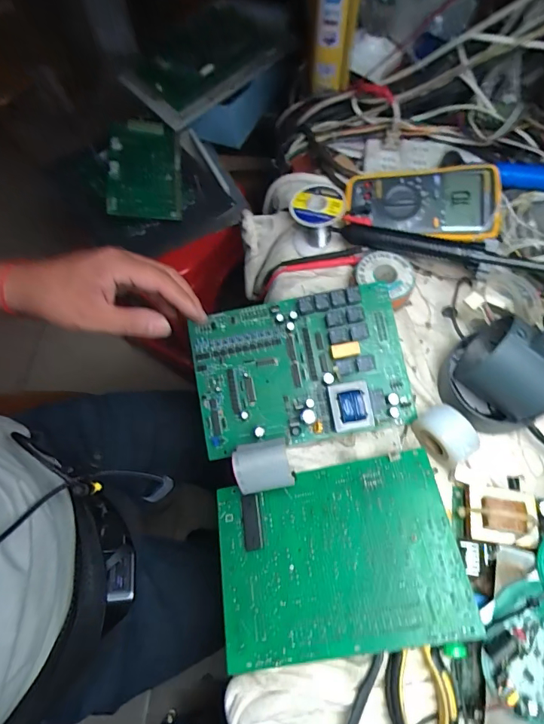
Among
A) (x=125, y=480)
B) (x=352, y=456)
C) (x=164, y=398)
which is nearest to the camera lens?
(x=352, y=456)

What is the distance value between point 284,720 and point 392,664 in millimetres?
104

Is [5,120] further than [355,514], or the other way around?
[5,120]

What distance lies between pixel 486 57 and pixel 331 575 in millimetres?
667

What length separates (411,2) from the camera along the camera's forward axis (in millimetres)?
657

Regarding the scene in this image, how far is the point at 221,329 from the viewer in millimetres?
479

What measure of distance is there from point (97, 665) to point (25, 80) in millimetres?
1497

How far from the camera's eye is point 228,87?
2.403 feet

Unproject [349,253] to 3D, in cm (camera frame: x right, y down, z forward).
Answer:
(9.6, -13.3, 52.2)

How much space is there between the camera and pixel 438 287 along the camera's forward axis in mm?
518

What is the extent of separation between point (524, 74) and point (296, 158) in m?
0.356

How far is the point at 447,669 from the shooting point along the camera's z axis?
1.191 feet

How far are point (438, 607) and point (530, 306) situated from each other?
33.5cm

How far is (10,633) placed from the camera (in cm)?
33.3

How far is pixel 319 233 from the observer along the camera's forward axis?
0.528 m

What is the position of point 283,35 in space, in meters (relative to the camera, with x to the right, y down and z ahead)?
(0.022, -0.594, 0.773)

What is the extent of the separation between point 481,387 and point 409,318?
127 millimetres

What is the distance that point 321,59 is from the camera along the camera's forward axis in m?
0.616

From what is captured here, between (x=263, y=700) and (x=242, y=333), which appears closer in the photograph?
(x=263, y=700)

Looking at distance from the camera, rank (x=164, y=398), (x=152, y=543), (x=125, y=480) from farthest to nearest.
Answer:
(x=164, y=398) > (x=152, y=543) > (x=125, y=480)

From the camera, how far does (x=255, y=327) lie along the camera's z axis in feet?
1.569

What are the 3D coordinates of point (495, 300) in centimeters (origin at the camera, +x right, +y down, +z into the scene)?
(26.9, -7.3, 50.8)

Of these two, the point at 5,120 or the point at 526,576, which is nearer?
the point at 526,576
